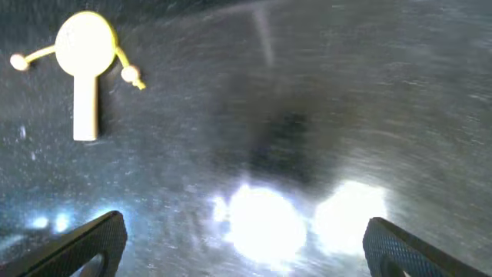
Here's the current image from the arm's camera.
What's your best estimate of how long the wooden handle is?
4.9 centimeters

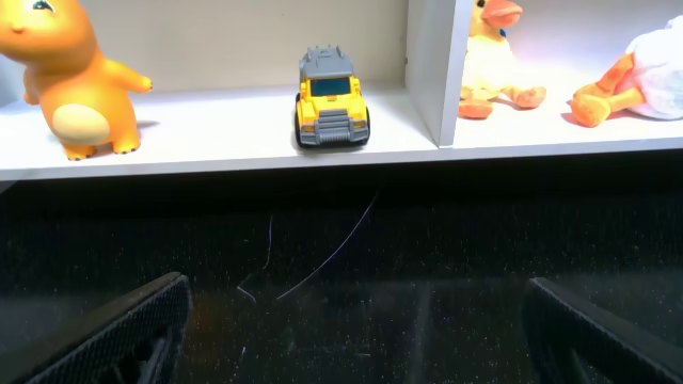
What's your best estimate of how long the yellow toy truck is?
8.3 centimeters

